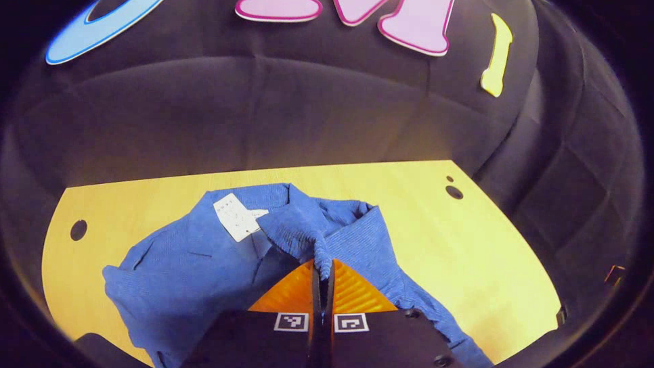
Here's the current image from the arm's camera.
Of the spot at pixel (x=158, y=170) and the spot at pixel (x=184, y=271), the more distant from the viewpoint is the spot at pixel (x=158, y=170).
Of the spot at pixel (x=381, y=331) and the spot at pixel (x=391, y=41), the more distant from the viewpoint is the spot at pixel (x=391, y=41).
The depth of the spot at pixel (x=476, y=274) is 302 mm.
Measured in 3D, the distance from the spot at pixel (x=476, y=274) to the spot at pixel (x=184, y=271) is 482 mm.
